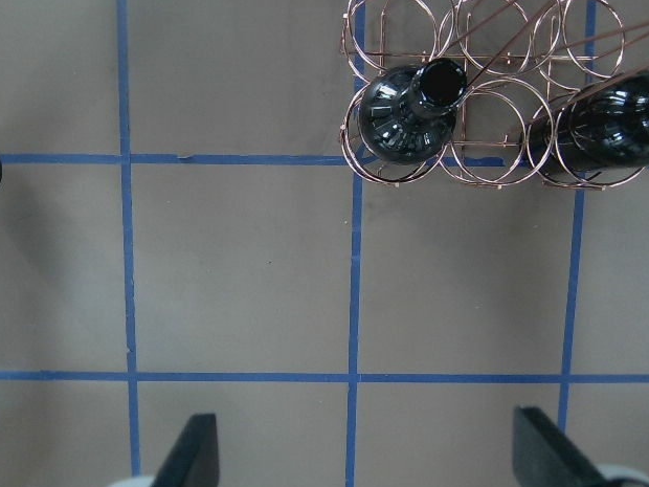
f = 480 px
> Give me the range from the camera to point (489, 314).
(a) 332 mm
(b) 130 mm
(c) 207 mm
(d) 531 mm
d
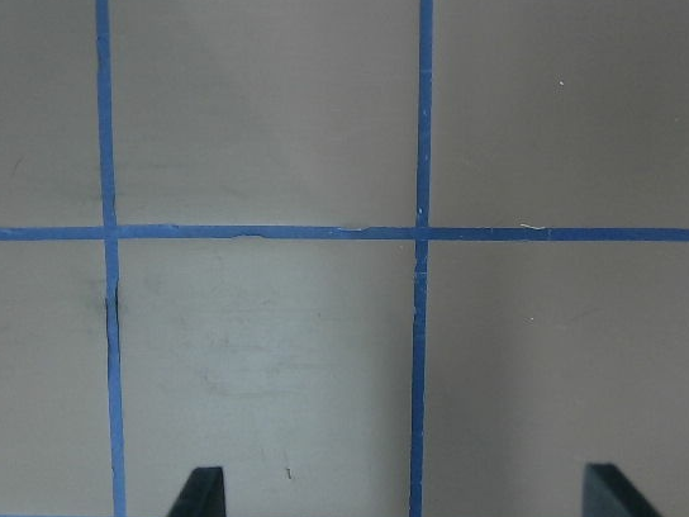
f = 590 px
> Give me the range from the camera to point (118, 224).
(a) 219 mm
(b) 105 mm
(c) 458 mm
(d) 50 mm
c
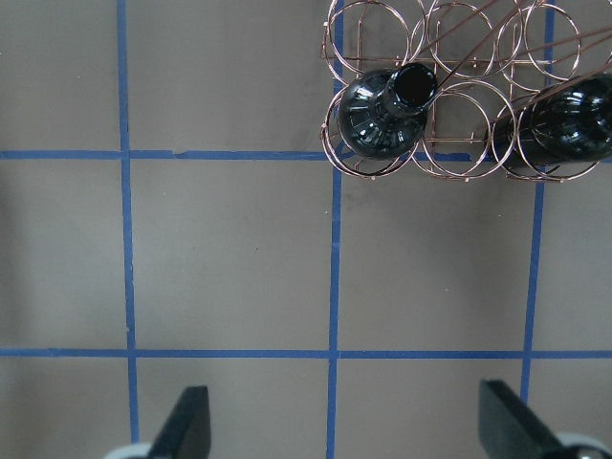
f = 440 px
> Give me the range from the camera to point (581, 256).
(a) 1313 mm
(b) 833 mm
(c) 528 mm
c
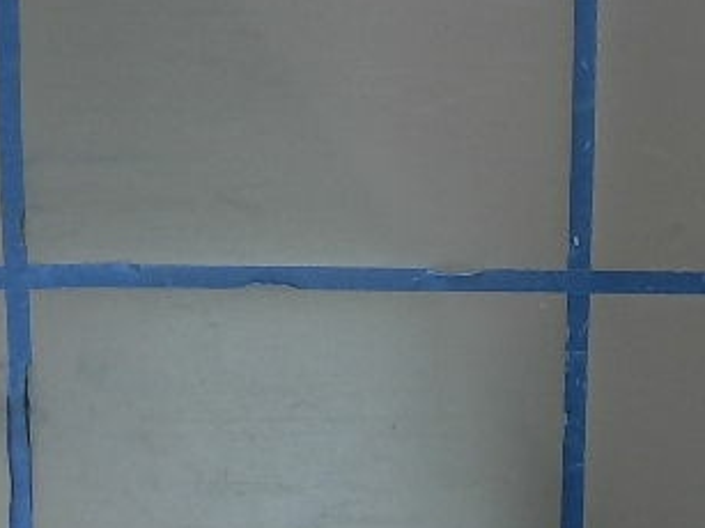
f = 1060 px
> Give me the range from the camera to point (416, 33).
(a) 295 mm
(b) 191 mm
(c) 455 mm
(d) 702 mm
c
